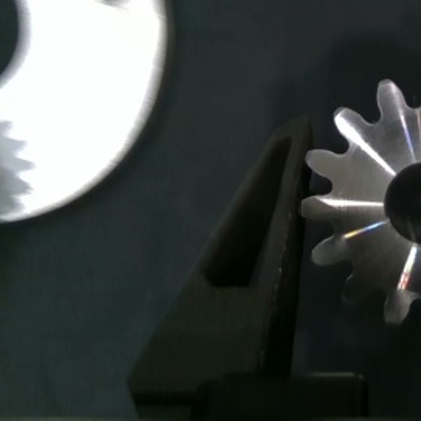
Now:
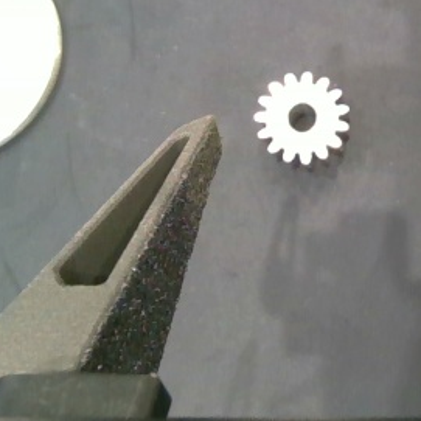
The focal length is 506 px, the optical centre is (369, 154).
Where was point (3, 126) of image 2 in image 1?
[59, 185]
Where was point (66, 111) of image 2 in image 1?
[160, 173]
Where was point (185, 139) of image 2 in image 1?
on the gripper
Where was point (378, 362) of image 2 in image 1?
out of view
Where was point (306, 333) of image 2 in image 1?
out of view
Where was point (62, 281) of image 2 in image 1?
on the gripper
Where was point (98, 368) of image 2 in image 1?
on the gripper
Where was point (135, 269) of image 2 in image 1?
on the gripper
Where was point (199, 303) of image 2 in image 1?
out of view
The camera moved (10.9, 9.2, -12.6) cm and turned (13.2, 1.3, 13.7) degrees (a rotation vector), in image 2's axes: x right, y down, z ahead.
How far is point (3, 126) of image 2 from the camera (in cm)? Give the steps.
Match in image 1: (59, 185)
Lens distortion: small
Without the rotation = (59, 185) rotated by (-13.2, -1.3, -13.7) degrees = (56, 388)
Parallax in y = 388 - 126 = 262 px
Pixels from centre = 388 - 154 = 234 px
Depth = (focal length × move down - pixels from centre × move ahead) / parallax = (506 × 9.2 - 234 × (-12.6)) / 262 = (4655.2 - (-2948.4)) / 262 = 7603.6 / 262 = 29.0 cm
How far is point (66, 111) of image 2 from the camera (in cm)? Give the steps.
Match in image 1: (160, 173)
Lens distortion: small
Without the rotation = (160, 173) rotated by (-13.2, -1.3, -13.7) degrees = (162, 347)
Parallax in y = 347 - 111 = 236 px
Pixels from centre = 347 - 154 = 193 px
Depth = (focal length × move down - pixels from centre × move ahead) / parallax = (506 × 9.2 - 193 × (-12.6)) / 236 = (4655.2 - (-2431.8)) / 236 = 7087 / 236 = 30.0 cm
